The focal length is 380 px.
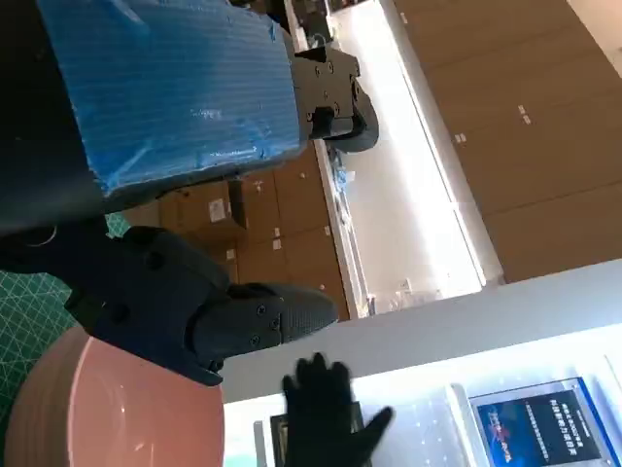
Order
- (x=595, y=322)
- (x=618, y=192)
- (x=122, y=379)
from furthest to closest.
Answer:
(x=618, y=192)
(x=595, y=322)
(x=122, y=379)

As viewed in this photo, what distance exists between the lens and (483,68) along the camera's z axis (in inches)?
80.98

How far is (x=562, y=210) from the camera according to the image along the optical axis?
1.639 m

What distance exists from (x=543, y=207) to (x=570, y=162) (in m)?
0.266

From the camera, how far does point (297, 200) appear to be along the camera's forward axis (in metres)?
2.006

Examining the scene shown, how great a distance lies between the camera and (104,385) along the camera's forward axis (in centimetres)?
31.1

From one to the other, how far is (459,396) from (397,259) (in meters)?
1.033

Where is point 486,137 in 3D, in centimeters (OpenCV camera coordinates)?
(87.6, -48.7, 187.8)

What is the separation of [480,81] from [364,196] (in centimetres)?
86.4

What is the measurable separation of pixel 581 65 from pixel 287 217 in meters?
1.683

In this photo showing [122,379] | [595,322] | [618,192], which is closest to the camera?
[122,379]

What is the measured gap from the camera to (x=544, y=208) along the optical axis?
166.2 centimetres

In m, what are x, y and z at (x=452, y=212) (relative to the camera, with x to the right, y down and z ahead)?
(0.729, -0.119, 1.944)

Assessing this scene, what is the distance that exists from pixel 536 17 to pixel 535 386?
83.22 inches

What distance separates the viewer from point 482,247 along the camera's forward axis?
1.722 metres

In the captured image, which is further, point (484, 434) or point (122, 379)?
point (484, 434)

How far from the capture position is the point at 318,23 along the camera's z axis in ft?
9.037

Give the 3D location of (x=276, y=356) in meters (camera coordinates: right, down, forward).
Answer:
(-0.085, 0.307, 0.970)

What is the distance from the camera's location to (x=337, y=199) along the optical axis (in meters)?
2.001

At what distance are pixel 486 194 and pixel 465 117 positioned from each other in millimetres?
463

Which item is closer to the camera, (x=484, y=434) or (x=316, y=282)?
(x=484, y=434)

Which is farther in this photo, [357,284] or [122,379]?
[357,284]

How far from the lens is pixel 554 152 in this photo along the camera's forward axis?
5.772 ft
